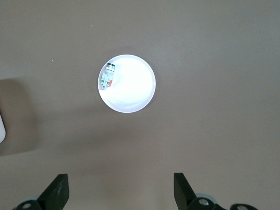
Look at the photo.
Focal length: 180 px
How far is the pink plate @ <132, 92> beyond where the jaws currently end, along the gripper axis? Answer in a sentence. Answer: Measured along the approach axis, the fingertips are short of the pink plate @ <132, 92> by 440 mm.
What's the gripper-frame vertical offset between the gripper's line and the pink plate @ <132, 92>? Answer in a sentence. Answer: In the end effector frame, the vertical misalignment between the approach axis and the pink plate @ <132, 92> is 72 mm up.
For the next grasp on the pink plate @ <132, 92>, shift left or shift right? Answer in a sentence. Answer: The side of the gripper that the pink plate @ <132, 92> is on is the right.
